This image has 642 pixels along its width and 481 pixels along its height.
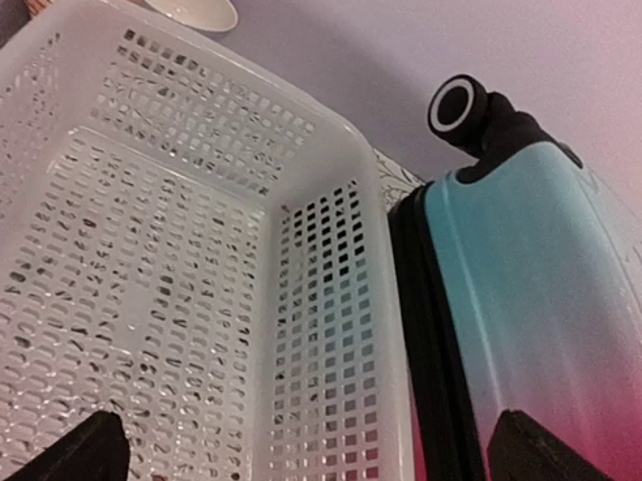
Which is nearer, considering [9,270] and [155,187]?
[9,270]

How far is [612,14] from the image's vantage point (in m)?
0.401

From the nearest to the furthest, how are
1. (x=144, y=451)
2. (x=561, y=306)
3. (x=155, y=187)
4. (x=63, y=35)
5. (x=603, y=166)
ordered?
(x=561, y=306), (x=144, y=451), (x=63, y=35), (x=155, y=187), (x=603, y=166)

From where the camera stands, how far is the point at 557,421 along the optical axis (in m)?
0.181

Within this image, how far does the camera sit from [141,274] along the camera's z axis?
28.6cm

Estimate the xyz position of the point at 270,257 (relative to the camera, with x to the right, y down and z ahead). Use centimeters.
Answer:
(-4.1, 1.4, 36.6)

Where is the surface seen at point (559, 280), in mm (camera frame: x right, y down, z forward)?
(123, 22, 207)

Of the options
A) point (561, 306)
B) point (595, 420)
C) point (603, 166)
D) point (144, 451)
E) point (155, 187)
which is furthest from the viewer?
point (603, 166)

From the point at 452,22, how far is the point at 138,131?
354 mm

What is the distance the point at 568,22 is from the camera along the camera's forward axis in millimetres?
421

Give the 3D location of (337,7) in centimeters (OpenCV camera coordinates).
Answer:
(1.9, -25.8, 44.6)

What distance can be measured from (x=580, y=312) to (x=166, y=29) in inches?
12.59

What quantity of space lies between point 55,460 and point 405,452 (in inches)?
7.33

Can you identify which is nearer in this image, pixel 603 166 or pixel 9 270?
pixel 9 270

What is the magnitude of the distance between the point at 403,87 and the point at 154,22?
326 millimetres

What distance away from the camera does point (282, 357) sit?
305 millimetres

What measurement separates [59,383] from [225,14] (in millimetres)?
389

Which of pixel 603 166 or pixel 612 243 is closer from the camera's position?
pixel 612 243

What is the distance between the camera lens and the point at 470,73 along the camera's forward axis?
1.608 ft

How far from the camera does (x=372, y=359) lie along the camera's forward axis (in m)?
0.251

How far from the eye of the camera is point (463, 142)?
0.309m

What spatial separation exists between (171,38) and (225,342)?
223mm

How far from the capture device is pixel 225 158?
353 millimetres
